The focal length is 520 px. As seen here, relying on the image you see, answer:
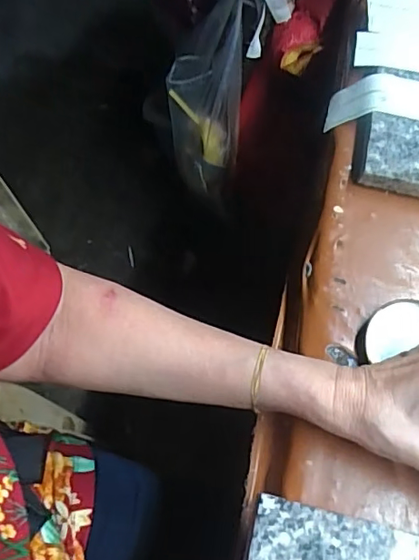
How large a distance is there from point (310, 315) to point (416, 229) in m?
0.123

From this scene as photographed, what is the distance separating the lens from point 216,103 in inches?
29.65

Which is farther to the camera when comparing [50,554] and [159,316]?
[50,554]

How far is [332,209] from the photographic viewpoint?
0.439 m

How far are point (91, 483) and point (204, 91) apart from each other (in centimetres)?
53.3

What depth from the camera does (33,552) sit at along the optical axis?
385 millimetres

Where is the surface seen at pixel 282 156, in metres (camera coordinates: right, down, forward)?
(0.119, -0.202, 0.831)

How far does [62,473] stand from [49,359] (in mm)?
173

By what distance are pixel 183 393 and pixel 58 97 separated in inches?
45.77

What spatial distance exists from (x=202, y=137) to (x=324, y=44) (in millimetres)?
245

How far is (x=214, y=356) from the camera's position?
34.6cm

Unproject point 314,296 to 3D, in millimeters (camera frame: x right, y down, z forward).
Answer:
(83, 12, 410)

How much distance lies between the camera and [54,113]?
129.7 cm

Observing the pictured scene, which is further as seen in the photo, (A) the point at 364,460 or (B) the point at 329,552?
(A) the point at 364,460

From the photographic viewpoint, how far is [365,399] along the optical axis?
32.2 centimetres

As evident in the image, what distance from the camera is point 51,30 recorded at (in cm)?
146.9

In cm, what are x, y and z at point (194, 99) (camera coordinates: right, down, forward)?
(-2.2, -26.6, 75.0)

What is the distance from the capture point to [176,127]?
2.668 ft

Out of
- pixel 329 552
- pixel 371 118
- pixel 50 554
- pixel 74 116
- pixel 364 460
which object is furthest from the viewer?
pixel 74 116

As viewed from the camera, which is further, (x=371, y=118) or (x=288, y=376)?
(x=371, y=118)

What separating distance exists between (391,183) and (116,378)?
0.275 metres

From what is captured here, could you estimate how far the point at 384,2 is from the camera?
1.701 ft

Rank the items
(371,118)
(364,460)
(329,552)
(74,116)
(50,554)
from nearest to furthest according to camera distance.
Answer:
(329,552) < (364,460) < (50,554) < (371,118) < (74,116)
